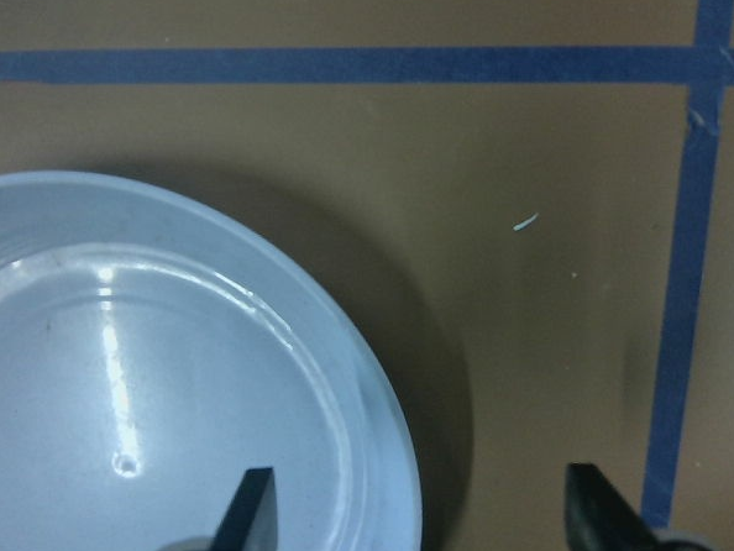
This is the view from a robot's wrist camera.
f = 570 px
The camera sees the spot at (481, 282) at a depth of eighteen centimetres.
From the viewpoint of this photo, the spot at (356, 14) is seventeen centimetres away.
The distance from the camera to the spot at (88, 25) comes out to seventeen centimetres.
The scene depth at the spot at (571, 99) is seventeen centimetres.
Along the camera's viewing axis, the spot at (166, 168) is eighteen centimetres out.
